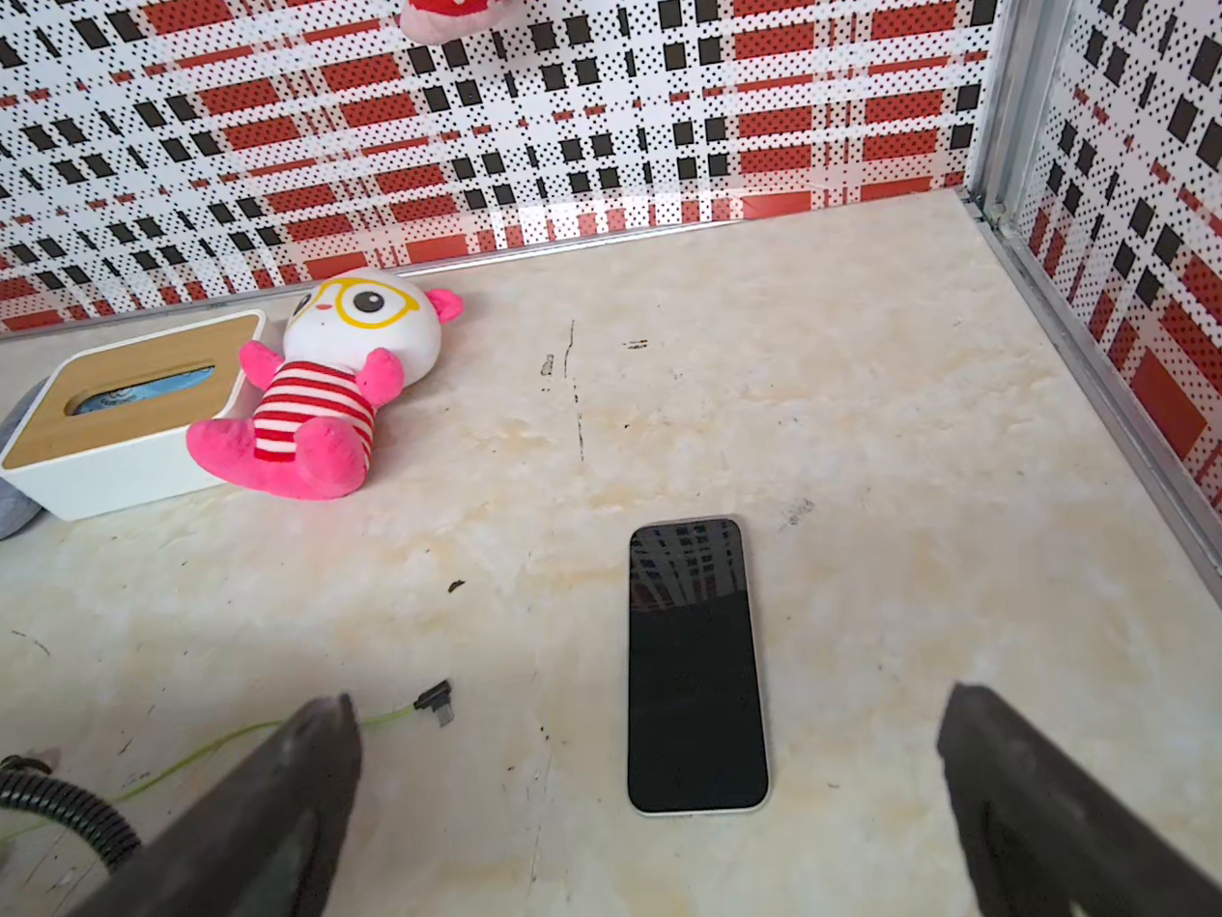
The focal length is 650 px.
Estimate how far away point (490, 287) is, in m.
0.622
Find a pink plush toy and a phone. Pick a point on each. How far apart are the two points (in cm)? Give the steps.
Pink plush toy: at (360, 344), depth ≈ 47.8 cm
Phone: at (696, 698), depth ≈ 34.3 cm
Offset across the image ≈ 29.7 cm
Depth offset = 47.8 − 34.3 = 13.5 cm
Total distance = √(offset across the image² + depth offset²) = √(29.7² + 13.5²) = 32.6 cm
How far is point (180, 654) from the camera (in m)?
0.415
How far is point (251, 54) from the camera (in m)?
0.558
